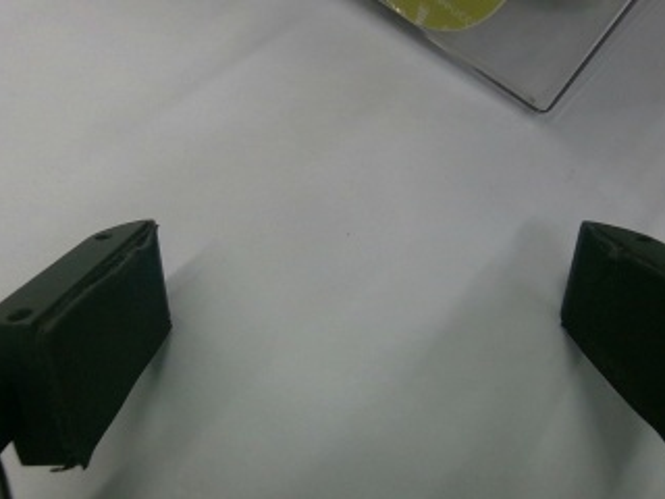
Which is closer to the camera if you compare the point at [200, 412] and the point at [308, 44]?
The point at [200, 412].

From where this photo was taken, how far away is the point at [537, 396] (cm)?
9.4 cm from the camera.

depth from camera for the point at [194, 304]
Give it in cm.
Close to 10.1 cm.

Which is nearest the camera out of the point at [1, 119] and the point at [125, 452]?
The point at [125, 452] is closer.

